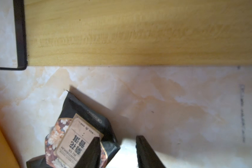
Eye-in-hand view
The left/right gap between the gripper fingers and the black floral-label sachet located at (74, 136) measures 4.6 cm to the left.
